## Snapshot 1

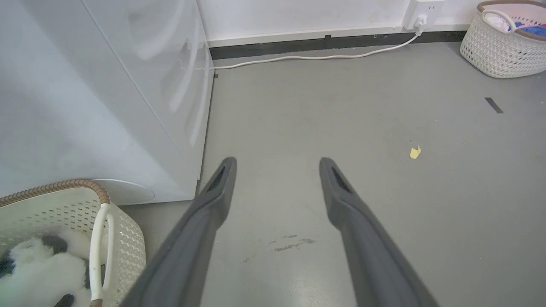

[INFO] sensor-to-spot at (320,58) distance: 704 mm
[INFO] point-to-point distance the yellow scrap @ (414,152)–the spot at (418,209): 147 mm
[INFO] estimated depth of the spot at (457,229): 386 mm
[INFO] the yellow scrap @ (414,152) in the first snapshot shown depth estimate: 493 mm
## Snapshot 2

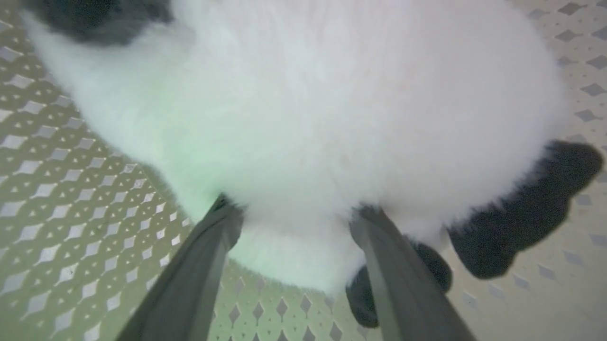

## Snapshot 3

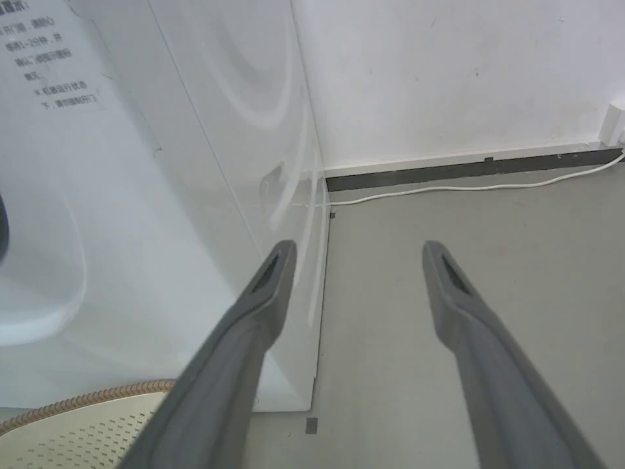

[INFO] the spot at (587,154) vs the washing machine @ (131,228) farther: The spot at (587,154)
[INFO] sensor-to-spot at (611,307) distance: 458 mm
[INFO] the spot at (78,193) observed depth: 203 mm
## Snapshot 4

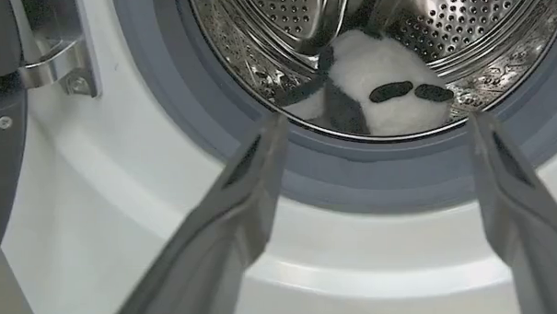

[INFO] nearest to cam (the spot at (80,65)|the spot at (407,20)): The spot at (80,65)
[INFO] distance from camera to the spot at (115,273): 446 mm
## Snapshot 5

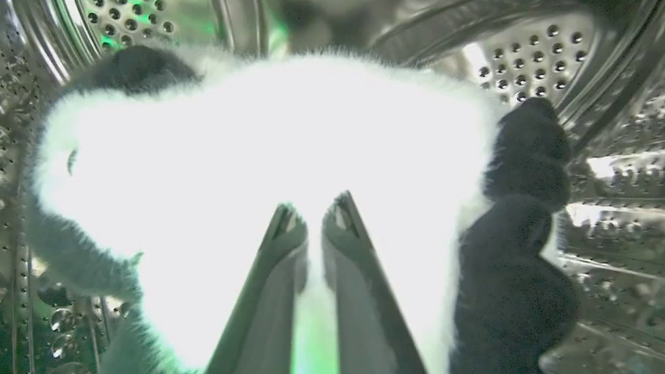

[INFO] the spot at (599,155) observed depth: 292 mm
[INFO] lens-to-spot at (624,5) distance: 274 mm
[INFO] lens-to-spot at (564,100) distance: 322 mm
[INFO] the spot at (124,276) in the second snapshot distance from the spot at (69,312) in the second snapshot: 24 mm
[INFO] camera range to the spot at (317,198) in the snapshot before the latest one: 376 mm
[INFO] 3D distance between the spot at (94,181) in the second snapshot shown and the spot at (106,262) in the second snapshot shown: 42 mm
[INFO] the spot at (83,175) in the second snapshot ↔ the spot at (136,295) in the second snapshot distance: 66 mm
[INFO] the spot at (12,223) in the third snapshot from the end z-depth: 260 mm
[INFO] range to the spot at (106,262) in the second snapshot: 110 mm
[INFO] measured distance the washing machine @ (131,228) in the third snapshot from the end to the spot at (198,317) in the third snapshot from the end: 103 mm
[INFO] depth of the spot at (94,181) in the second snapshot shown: 118 mm
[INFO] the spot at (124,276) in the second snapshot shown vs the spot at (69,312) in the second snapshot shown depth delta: 22 mm
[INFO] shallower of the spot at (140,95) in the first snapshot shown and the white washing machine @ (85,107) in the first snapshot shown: The white washing machine @ (85,107) in the first snapshot shown
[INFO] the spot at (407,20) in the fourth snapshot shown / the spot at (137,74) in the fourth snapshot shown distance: 438 mm
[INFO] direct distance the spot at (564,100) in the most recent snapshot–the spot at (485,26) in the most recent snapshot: 101 mm
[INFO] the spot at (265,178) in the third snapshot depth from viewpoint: 340 mm
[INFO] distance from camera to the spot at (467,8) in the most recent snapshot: 294 mm
